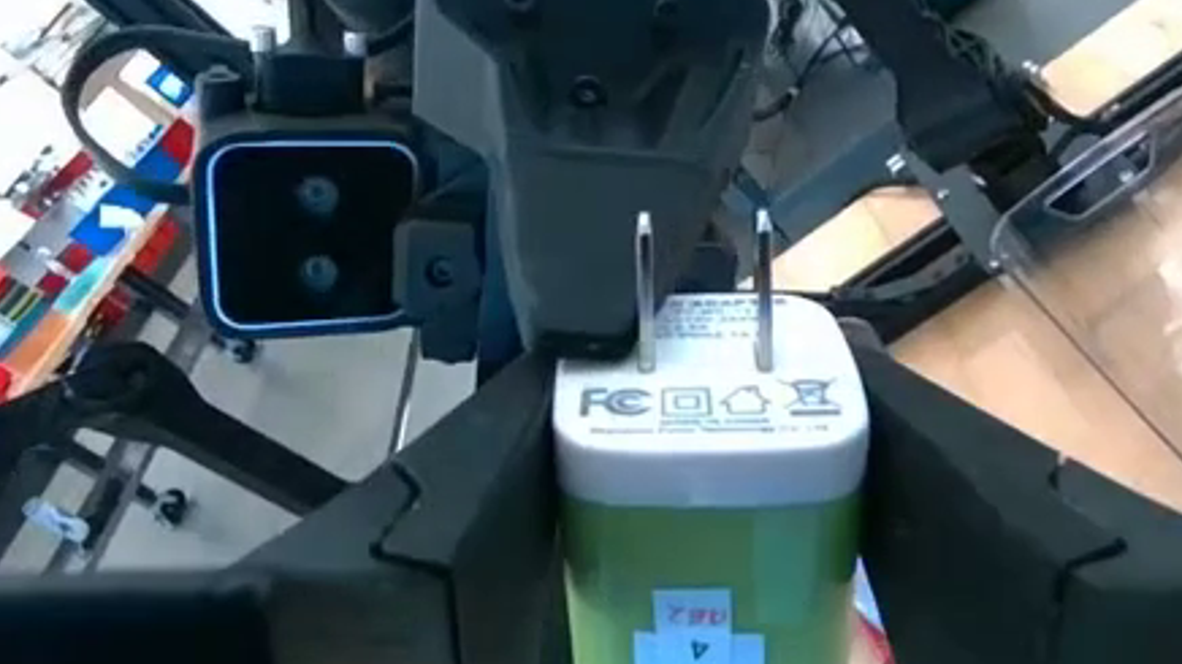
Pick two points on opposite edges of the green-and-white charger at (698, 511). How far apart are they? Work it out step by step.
True size ≈ 3.1 cm
Edges: (562, 522), (859, 498)
Apparent size = √((859 - 562)² + (522 - 498)²) = 298 px
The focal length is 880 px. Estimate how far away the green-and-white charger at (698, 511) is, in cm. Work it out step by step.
Depth = focal length × true size / apparent size = 880 × 3.1 / 298 = 9.2 cm
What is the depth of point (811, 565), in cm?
9.1
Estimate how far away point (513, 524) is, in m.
0.077
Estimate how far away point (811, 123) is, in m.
2.531
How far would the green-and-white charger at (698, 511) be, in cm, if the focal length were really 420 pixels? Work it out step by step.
Depth = focal length × true size / apparent size = 420 × 3.1 / 298 = 4.4 cm
